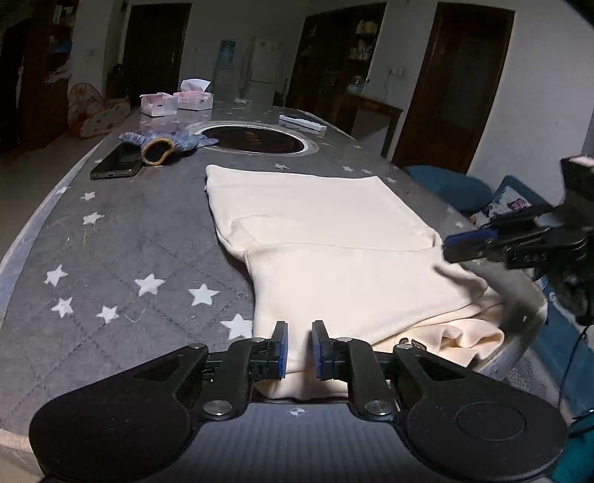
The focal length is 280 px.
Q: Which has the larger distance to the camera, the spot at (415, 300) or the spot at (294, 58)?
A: spot at (294, 58)
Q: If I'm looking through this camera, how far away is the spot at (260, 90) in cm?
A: 393
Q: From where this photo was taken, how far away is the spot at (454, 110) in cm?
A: 185
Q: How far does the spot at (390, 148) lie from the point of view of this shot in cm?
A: 252
